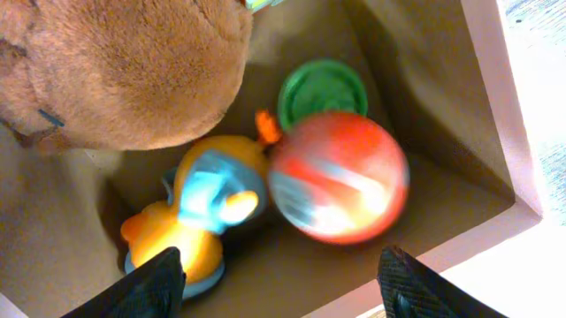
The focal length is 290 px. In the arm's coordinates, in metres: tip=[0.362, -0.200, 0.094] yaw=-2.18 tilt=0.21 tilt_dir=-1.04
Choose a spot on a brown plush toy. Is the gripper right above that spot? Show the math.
Brown plush toy: at (122, 67)
Going straight down, the gripper lands at: (272, 197)
Error right in the image ≈ -0.050 m
Error up in the image ≈ 0.061 m
Image right, in the arm's axes = (cos(yaw), sin(yaw)) = (cos(-2.18), sin(-2.18)) = (-0.572, -0.820)
Image up, in the arm's axes = (-sin(yaw), cos(yaw)) = (0.820, -0.572)
Move = error right × image right + error up × image up = -0.050 × (-0.572, -0.820) + 0.061 × (0.820, -0.572) = (0.079, 0.006) m
Goal = tip + move = (0.362, -0.200) + (0.079, 0.006) = (0.441, -0.194) m
Distance to move = √(0.079² + 0.006²) = 0.079 m
Lined up (within 0.02 m)? 0.079 ≥ 0.02, so no
